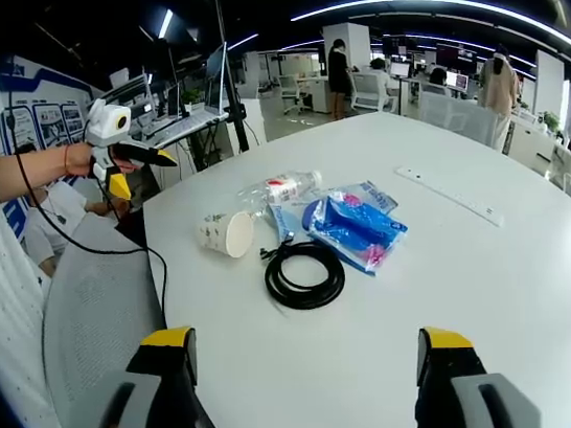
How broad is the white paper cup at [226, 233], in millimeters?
65 mm, roughly.

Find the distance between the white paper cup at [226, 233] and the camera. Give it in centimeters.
It's 31.3 cm away.

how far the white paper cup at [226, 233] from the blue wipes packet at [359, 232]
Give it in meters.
It comes to 0.197 m.

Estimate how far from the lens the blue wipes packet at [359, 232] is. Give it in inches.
That's 12.7 in.

